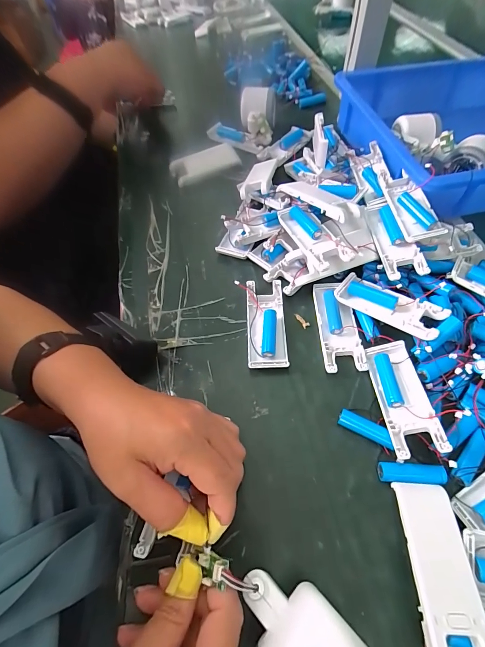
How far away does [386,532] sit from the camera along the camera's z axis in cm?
23.7

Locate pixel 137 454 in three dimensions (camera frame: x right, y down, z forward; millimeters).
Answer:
(-63, 80, 198)

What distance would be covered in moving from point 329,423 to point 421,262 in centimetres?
18.8

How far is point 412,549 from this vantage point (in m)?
0.216

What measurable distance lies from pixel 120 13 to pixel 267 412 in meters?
1.183

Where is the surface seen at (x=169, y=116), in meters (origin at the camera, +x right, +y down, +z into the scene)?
(-0.139, -0.399, 0.606)

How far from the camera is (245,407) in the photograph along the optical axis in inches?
11.57

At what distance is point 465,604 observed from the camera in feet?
0.632

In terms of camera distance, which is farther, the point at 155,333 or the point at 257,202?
the point at 257,202

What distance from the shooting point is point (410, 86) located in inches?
18.77

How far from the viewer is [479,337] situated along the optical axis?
11.40 inches

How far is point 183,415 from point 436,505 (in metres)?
0.204

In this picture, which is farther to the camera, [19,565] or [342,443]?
[342,443]

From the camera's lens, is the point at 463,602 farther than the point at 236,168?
No

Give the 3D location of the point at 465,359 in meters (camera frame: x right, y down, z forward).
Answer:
(0.201, 0.033, 0.269)

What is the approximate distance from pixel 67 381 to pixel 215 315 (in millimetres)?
158

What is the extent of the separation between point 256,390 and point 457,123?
603mm

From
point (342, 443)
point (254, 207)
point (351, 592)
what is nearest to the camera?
point (351, 592)

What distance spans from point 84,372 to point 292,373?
18.0 centimetres

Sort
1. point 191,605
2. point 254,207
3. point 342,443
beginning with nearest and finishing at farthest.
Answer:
point 191,605 < point 342,443 < point 254,207

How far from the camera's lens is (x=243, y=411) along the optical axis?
292 mm

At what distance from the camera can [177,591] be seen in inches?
7.66

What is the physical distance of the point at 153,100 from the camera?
550mm
